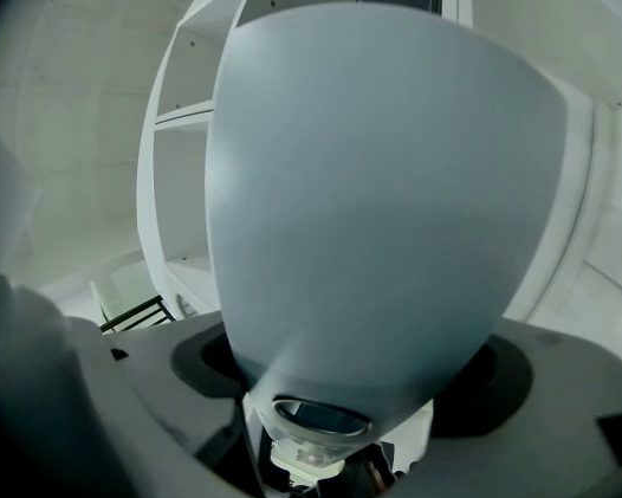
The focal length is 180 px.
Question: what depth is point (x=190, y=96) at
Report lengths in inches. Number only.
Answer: 14.5

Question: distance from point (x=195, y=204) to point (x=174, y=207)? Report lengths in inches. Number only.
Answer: 2.9

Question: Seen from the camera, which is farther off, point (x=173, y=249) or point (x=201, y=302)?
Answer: point (x=173, y=249)

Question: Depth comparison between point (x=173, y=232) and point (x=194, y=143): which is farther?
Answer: point (x=173, y=232)

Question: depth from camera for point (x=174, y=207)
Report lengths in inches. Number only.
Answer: 19.8

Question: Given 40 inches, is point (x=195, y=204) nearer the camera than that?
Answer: Yes

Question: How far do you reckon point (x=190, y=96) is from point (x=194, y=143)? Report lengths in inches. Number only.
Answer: 5.6

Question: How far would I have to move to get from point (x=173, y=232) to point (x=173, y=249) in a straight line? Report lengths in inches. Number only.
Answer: 2.3

